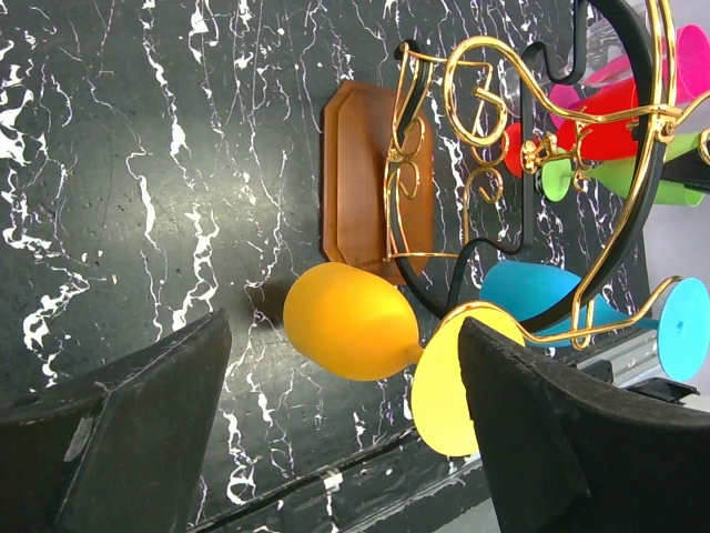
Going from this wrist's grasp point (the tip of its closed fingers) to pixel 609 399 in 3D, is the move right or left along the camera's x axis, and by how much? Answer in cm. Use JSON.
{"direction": "right", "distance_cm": 4.9}

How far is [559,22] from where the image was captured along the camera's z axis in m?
0.632

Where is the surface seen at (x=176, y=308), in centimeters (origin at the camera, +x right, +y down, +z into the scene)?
(-15.0, 3.4, 38.3)

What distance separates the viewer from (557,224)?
0.625 m

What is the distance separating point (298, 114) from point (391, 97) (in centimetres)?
10.7

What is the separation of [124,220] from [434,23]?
1.376 ft

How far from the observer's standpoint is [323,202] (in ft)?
1.452

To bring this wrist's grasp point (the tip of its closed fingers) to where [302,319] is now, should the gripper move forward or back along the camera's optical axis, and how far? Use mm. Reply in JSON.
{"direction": "forward", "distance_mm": 162}

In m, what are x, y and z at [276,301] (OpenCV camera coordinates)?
(-0.069, 0.031, 0.426)

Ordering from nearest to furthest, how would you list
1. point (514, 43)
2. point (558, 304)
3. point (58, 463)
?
1. point (58, 463)
2. point (558, 304)
3. point (514, 43)

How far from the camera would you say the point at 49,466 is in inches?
2.38

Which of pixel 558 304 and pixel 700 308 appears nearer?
pixel 558 304

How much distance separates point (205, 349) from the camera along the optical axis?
0.125 m

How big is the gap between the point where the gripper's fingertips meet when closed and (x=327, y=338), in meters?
0.142

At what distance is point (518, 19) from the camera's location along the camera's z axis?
0.591 m

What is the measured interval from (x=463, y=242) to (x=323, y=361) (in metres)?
0.299

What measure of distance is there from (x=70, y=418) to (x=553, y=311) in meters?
0.276

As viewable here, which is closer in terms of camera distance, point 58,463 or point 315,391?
point 58,463

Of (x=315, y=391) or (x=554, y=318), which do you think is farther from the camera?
(x=315, y=391)

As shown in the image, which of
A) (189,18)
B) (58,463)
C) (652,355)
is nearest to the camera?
(58,463)

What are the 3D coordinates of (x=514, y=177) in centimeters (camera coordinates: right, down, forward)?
(22.6, -12.4, 58.4)

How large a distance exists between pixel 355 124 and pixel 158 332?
278mm

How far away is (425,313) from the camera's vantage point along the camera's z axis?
0.511 m

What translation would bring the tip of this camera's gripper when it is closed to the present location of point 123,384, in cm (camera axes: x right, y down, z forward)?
(-4.2, 0.4, -6.5)

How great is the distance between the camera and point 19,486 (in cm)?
5.7

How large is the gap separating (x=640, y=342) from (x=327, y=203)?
619 millimetres

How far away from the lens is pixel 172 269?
1.249ft
